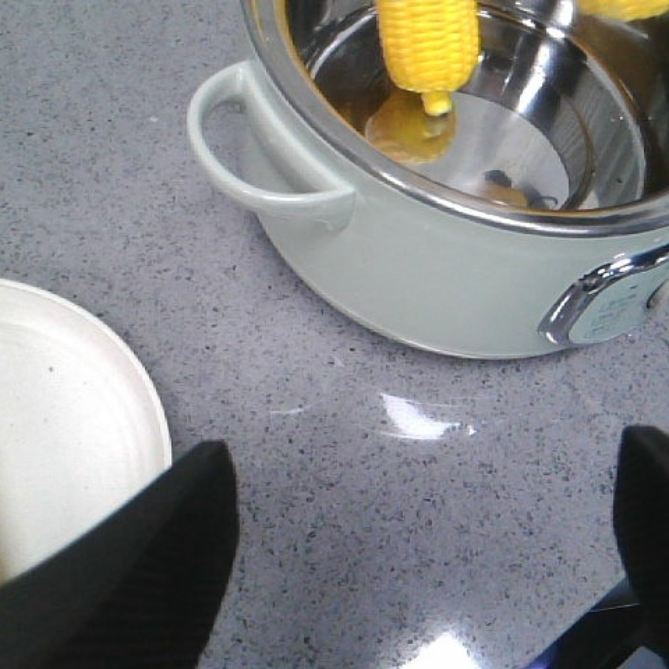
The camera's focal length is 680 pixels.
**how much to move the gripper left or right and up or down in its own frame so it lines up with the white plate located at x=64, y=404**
153 mm to the left; 79 mm down.

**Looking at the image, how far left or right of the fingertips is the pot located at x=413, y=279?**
1 mm to the left.

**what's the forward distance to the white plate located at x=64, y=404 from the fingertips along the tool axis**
166 mm.

